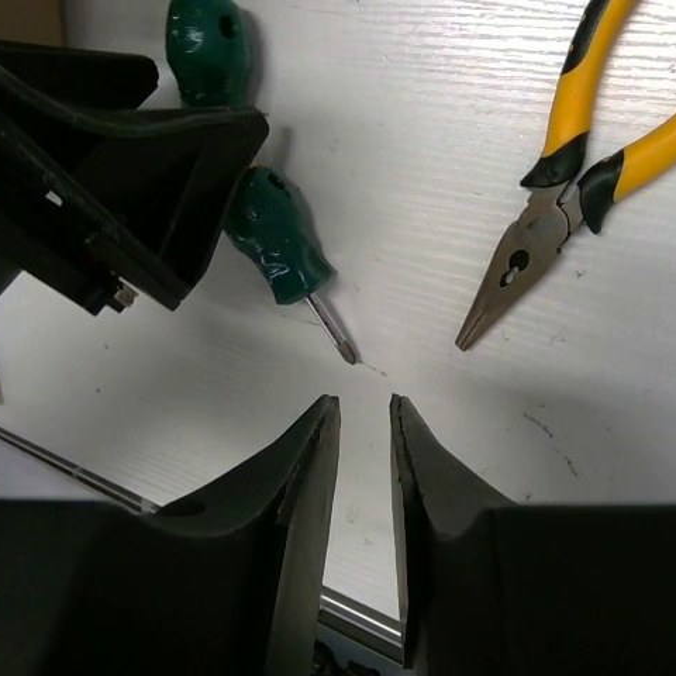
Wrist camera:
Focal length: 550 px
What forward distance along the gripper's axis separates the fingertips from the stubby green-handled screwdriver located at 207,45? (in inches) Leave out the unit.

5.9

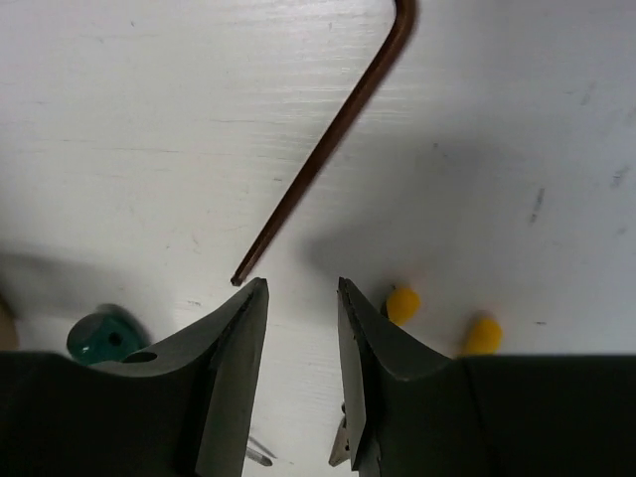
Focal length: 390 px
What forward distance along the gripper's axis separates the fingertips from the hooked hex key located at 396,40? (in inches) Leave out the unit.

1.7

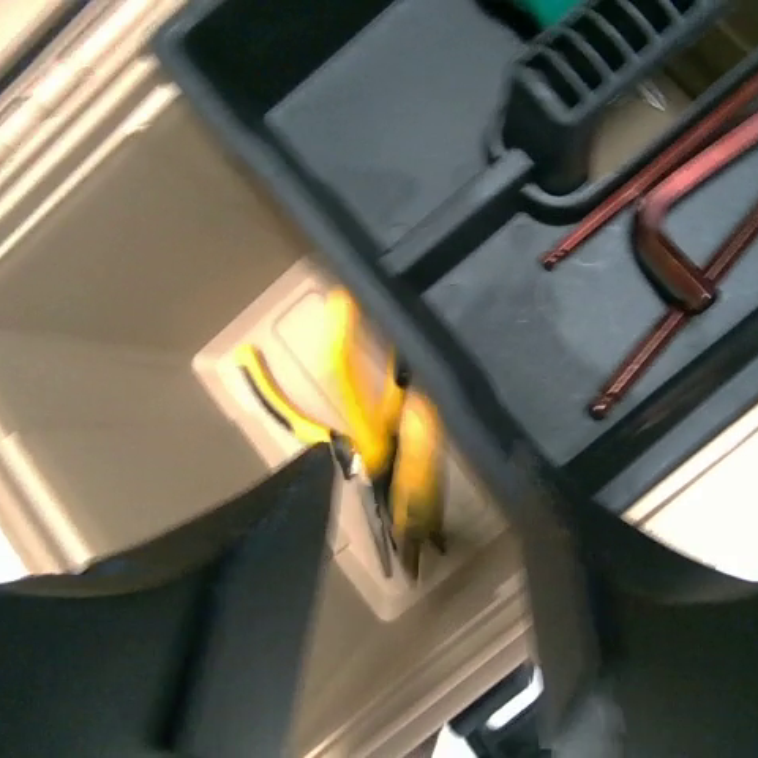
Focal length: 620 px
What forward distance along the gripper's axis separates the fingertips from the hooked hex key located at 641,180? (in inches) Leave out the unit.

4.1

